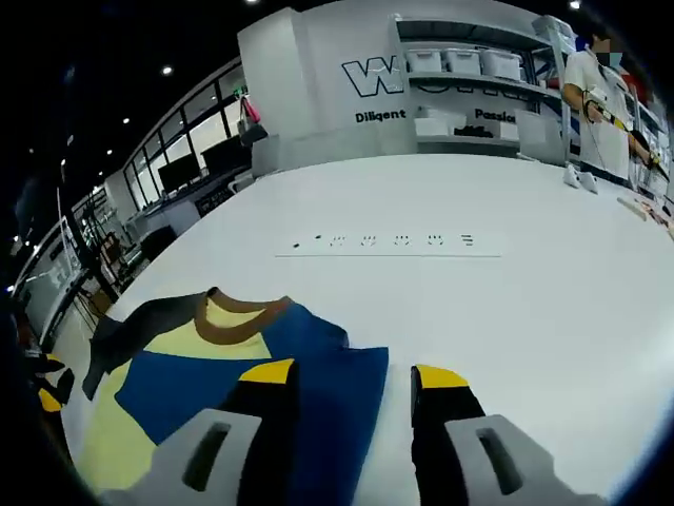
Less than 0.24 m from the camera: is that where pixel 527,162 is?
Options: No | Yes
No
Which of pixel 410,318 or pixel 324,268 is the shorter distance from the camera?
Options: pixel 324,268 | pixel 410,318
pixel 410,318
What's the range from the camera to pixel 294,265?
Options: 0.135 m | 0.273 m
0.273 m
Calculate the distance from pixel 410,318 to pixel 527,162.
Options: 0.787 m | 0.487 m
0.787 m
Pixel 490,205 — depth?
Options: 0.313 m | 0.222 m
0.313 m
Is pixel 241,211 less than 0.8 m from the camera?
Options: Yes | No
Yes
